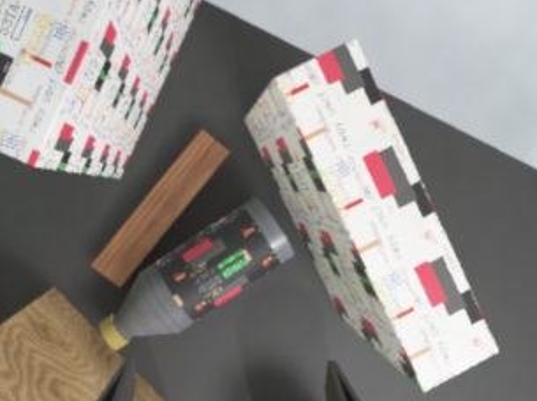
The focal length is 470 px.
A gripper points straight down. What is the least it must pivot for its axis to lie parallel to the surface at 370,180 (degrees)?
90

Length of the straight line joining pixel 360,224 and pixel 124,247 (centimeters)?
23.6

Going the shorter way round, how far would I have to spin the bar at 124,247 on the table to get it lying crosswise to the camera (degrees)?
51

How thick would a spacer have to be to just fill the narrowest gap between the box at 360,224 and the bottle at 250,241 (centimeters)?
2.0

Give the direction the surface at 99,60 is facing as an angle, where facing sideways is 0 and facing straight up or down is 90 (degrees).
0

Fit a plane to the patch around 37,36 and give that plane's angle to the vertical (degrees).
90

